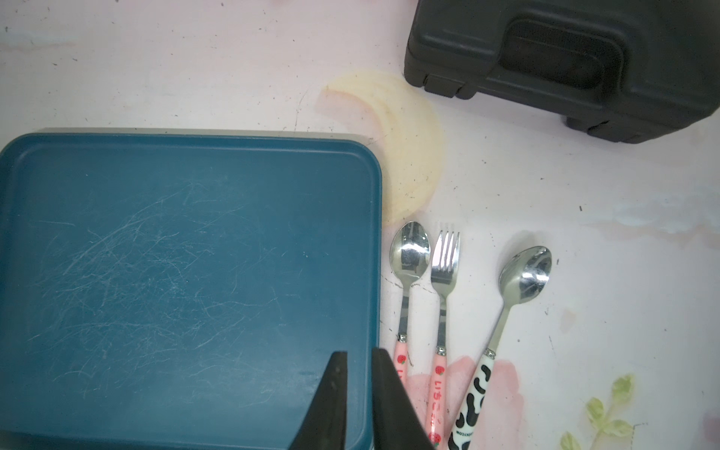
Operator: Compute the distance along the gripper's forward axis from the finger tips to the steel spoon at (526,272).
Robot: 11.4 cm
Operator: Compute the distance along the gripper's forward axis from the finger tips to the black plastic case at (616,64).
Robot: 16.8 cm
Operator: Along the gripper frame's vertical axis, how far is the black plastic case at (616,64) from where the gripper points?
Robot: Up by 10.2 cm
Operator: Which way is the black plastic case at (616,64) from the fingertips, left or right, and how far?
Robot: Right by 20.3 cm
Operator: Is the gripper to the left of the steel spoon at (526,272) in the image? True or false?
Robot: True
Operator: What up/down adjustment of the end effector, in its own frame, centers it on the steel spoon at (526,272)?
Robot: Down by 4.6 cm
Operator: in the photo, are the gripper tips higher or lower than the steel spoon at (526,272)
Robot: Lower
